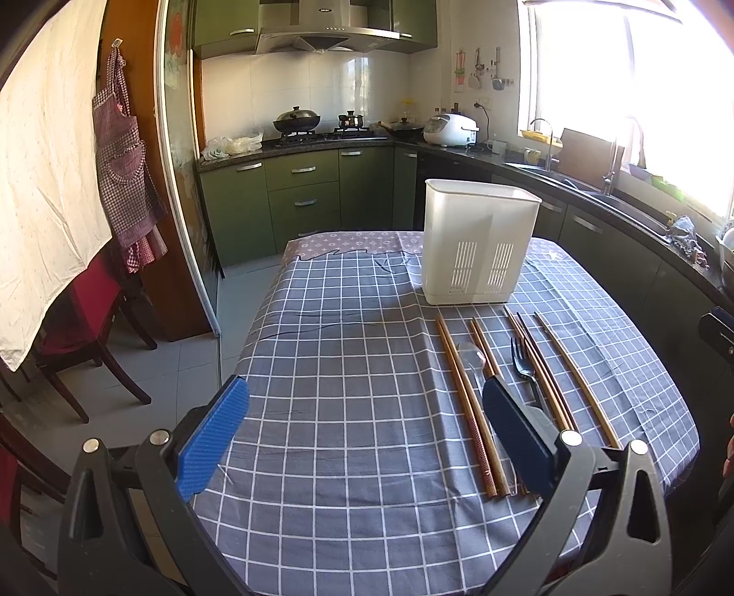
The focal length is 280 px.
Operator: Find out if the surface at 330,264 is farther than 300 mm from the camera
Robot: yes
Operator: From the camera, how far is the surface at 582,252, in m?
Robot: Around 0.763 m.
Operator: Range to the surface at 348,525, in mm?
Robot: Close to 162 mm.
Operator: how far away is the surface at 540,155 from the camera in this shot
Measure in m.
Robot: 1.194 m from the camera.
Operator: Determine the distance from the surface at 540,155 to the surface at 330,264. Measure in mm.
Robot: I get 1463 mm.
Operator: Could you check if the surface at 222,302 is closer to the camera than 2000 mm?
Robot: yes
